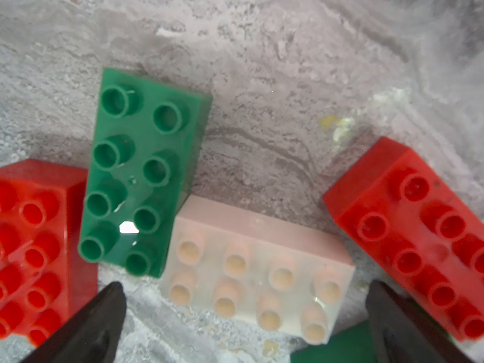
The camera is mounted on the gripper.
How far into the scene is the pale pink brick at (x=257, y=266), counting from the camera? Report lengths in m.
0.09 m.

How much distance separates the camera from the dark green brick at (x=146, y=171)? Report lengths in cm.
8 cm.

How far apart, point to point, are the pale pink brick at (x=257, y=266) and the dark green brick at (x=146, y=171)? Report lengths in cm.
5 cm.

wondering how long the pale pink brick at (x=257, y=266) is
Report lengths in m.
0.06 m.

